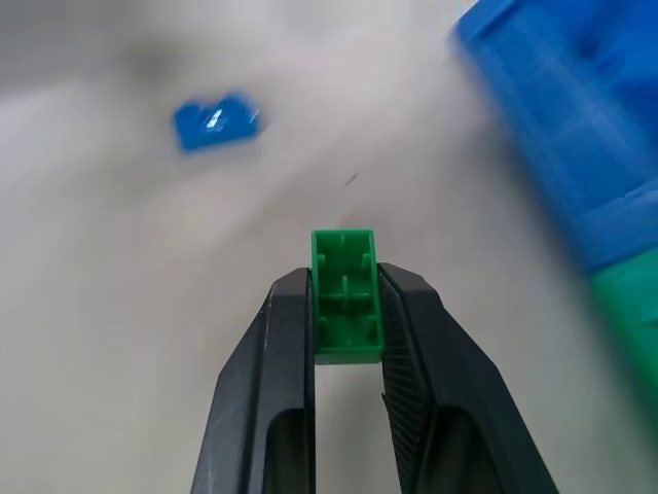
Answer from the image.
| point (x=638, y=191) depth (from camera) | 11.0 centimeters |
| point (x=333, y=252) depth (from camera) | 9.8 centimeters |
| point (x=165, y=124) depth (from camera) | 18.1 centimeters |
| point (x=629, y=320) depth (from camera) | 10.3 centimeters |
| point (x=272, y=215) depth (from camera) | 15.3 centimeters |
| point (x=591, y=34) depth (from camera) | 16.6 centimeters |
